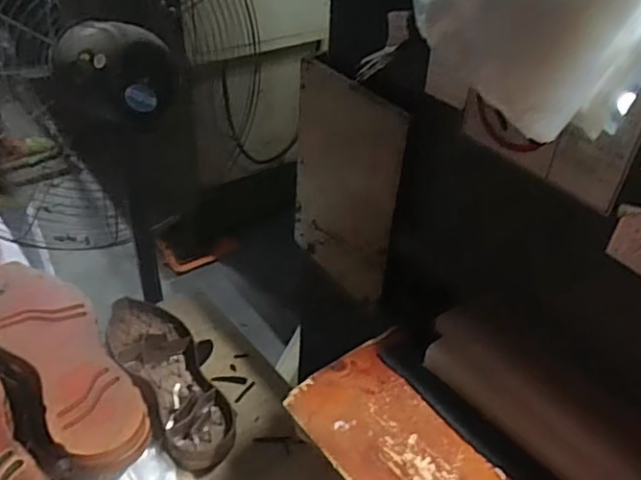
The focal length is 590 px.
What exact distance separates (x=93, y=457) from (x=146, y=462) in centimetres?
13.4

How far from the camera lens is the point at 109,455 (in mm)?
585

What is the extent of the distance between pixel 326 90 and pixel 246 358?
0.414 m

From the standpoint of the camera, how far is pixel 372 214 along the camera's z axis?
26.11 inches

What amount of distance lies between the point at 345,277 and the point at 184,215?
4.804ft

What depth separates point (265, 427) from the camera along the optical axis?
775mm

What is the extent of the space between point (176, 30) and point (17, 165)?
116.1 cm

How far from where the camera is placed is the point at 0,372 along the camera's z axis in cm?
69.9

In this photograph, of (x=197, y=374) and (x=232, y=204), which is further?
(x=232, y=204)

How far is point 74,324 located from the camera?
0.712 metres

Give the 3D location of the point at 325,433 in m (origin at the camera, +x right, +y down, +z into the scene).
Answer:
(0.005, 0.180, 0.551)

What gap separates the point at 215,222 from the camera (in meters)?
2.136

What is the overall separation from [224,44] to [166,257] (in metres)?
0.829

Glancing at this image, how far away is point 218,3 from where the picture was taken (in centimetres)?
146.9

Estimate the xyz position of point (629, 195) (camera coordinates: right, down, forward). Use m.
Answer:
(0.225, -0.033, 0.433)

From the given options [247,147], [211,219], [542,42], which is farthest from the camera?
[211,219]

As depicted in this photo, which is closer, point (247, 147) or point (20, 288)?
point (20, 288)

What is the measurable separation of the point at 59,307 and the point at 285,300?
1.472 m

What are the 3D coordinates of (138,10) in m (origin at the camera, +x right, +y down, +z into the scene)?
(-0.320, -0.404, 1.043)

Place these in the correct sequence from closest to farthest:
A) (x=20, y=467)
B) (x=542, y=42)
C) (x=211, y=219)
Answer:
(x=542, y=42)
(x=20, y=467)
(x=211, y=219)

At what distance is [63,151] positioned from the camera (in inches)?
104.28

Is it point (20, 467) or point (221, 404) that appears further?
point (221, 404)

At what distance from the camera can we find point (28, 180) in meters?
2.427
